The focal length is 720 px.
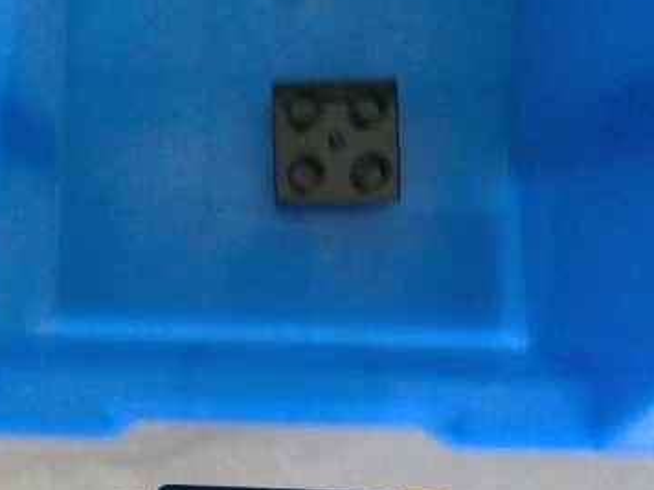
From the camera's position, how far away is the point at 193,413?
145 millimetres

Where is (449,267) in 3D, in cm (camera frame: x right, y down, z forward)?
(3.3, 0.6, 20.3)

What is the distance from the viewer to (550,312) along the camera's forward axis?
0.591ft

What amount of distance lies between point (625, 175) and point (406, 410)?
0.06 m

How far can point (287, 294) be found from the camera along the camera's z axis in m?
0.20

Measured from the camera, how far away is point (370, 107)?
0.18m

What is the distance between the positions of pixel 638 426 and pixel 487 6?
0.12m

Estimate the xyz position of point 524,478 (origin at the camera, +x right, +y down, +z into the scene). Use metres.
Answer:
(0.056, 0.066, 0.207)

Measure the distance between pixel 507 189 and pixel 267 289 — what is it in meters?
0.07

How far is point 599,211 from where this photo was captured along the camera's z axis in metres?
0.16

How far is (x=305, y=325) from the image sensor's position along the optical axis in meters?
0.20

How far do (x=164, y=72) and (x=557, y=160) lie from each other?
0.11 m

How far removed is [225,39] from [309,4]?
0.03 metres

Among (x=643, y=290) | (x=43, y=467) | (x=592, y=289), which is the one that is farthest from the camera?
(x=43, y=467)

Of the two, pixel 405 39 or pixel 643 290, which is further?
pixel 405 39

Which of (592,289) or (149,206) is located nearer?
(592,289)

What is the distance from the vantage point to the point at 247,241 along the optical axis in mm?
199

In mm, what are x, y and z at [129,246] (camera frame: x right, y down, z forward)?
(-55, 1, 196)

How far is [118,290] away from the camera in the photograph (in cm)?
19.5

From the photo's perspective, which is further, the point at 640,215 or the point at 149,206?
the point at 149,206

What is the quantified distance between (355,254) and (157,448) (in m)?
0.08

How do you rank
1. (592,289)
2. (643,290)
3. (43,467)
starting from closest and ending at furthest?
1. (643,290)
2. (592,289)
3. (43,467)

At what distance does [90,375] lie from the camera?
14.3 cm
